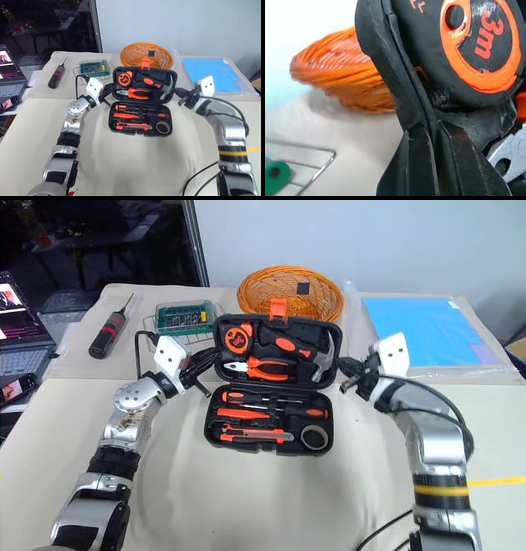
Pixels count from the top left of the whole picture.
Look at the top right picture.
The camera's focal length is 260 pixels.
What is the depth value of the tape measure at 482,32? Give it in centimeters.
10 cm.
The spot at 334,95 or the spot at 524,40: which one is nearer the camera?
The spot at 524,40.
Measure how far the tape measure at 482,32 and the spot at 469,158 are from each other. Give it in centimeters.
5 cm.
Tell me the distance between the camera and the spot at 469,158. Give it in centimeters.
7 cm.
Please tell me the depth of the spot at 422,56 as seen from the camera. Give it in centimeters.
9 cm.
depth of the spot at 395,6
Give it in centimeters.
9 cm.
